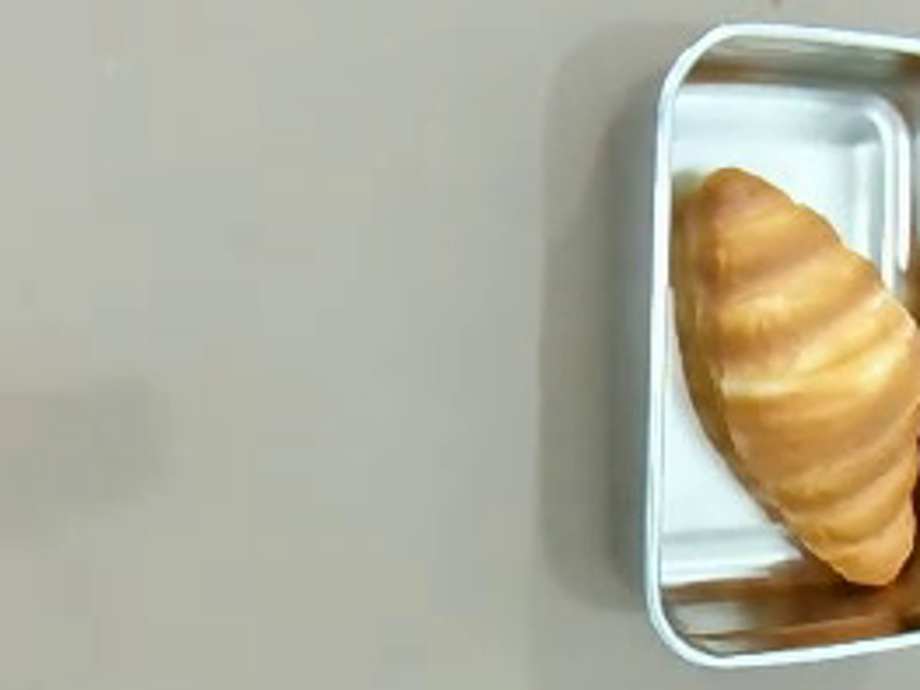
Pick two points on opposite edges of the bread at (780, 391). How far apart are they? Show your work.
Physical size ≈ 7.2 cm
Edge pixels: (715, 441), (897, 304)
Apparent size = √((897 - 715)² + (441 - 304)²) = 228 px
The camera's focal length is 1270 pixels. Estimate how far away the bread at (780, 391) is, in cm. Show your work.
Distance from the camera = focal length × physical size / apparent size = 1270 × 7.2 / 228 = 40.1 cm
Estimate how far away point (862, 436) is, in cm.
37.7
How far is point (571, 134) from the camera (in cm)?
38.5
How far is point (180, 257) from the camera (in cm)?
36.7
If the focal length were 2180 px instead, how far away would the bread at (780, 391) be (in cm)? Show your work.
Distance from the camera = focal length × physical size / apparent size = 2180 × 7.2 / 228 = 68.8 cm
